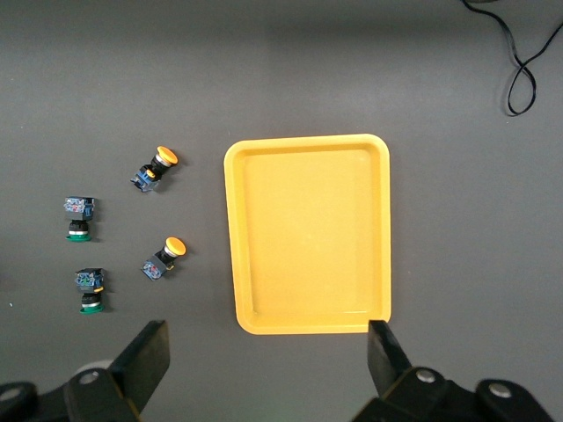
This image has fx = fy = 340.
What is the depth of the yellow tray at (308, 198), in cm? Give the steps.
Physical size ≈ 33.6 cm
Opposite edges: (305, 137), (315, 333)
Size in pixels = √((315 − 305)² + (333 − 137)²) = 196 px
Depth = focal length × physical size / size in pixels = 340 × 33.6 / 196 = 58.3 cm
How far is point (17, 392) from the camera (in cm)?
9.7
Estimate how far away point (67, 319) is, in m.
0.646
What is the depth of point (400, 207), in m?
0.574
